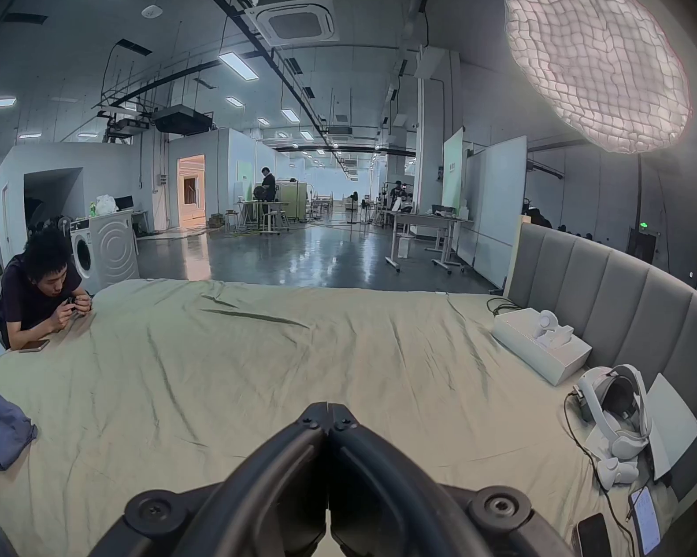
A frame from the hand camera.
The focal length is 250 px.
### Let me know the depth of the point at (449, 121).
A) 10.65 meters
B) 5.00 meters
B)

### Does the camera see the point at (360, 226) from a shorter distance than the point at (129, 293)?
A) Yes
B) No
B)

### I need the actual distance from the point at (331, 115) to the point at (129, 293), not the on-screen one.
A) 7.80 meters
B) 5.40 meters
A)

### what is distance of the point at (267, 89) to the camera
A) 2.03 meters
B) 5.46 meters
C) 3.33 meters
B)

